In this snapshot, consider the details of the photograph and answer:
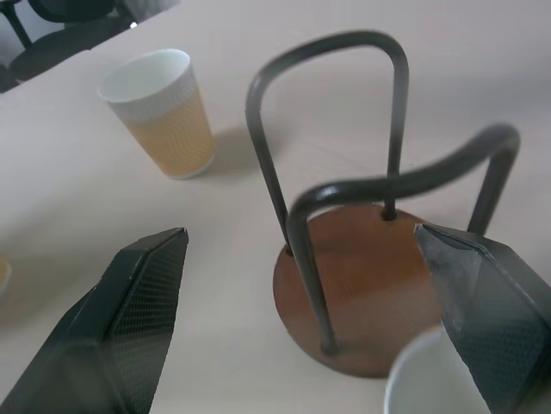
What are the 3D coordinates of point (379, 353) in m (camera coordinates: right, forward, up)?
(0.057, 0.177, -0.077)

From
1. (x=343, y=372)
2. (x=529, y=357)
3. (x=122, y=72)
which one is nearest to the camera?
(x=529, y=357)

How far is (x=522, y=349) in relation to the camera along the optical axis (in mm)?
62

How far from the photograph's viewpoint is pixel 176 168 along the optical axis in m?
0.30

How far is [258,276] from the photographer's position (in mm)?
225

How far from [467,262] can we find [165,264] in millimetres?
71

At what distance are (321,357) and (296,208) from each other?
115 millimetres

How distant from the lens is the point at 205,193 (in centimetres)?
29.5

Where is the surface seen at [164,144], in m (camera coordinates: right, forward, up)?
(-0.088, 0.281, 0.052)

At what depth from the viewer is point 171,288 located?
86mm

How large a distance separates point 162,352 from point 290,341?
12.8 cm

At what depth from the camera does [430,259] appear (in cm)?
9.4

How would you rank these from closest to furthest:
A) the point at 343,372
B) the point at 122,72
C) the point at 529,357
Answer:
1. the point at 529,357
2. the point at 343,372
3. the point at 122,72

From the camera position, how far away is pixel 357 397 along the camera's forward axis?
0.545 feet

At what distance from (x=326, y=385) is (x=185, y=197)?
191 mm

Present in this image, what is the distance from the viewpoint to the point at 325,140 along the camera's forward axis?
11.91 inches

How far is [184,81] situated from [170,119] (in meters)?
0.03

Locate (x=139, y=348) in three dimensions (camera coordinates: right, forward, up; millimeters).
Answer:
(-26, 67, -28)

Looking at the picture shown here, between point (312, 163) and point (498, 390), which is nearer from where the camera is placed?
point (498, 390)

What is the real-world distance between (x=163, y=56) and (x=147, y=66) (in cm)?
1.6

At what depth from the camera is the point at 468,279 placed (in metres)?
0.08

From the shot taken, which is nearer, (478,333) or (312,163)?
(478,333)
